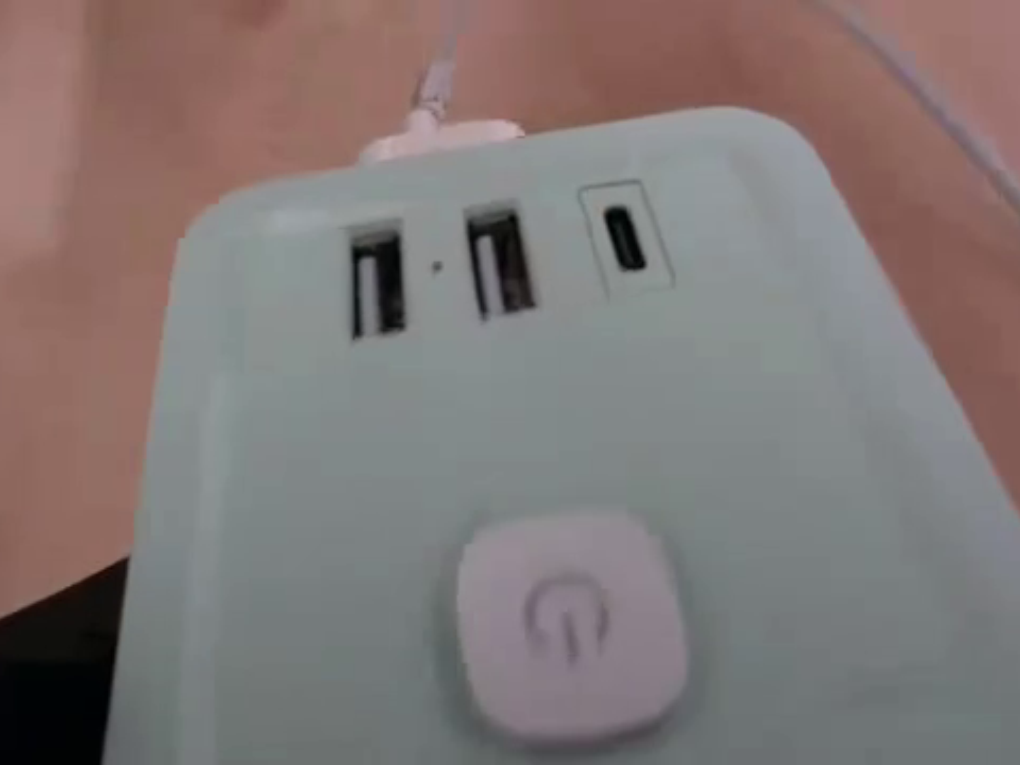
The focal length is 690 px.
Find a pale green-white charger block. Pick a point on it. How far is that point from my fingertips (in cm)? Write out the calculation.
Where the fingertips would meet: at (527, 499), depth ~ 10.9 cm
Pale green-white charger block: at (585, 489), depth ~ 5.2 cm
Forward = object depth - fingertip depth = 5.2 - 10.9 = -5.7 cm
Right of the fingertips ~ -0.1 cm
Down from the fingertips ~ -1.0 cm
Straight-line distance = sqrt(forward**2 + right**2 + down**2) = sqrt((-5.7)**2 + (-0.1)**2 + (-1.0)**2) = 5.8 cm
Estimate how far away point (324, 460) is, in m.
0.058
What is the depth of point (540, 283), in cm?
6.1
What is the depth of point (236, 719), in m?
0.050
